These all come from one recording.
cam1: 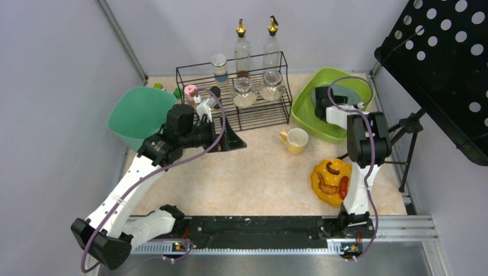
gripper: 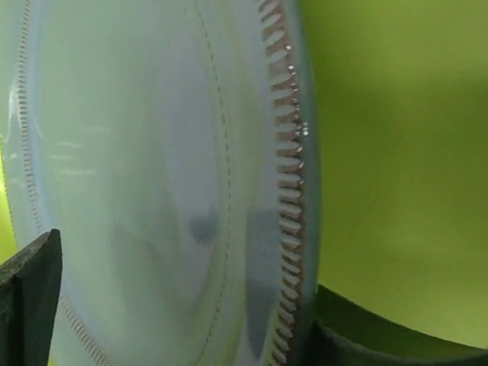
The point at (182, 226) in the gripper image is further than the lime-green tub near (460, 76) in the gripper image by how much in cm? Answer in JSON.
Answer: {"estimate_cm": 2.2}
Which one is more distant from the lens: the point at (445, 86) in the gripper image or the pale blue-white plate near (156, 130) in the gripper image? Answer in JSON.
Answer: {"estimate": "pale blue-white plate near (156, 130) in the gripper image"}
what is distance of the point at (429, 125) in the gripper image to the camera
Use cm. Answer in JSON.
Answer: {"estimate_cm": 12.6}
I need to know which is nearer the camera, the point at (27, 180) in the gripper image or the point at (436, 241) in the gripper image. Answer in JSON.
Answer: {"estimate": "point at (436, 241) in the gripper image"}
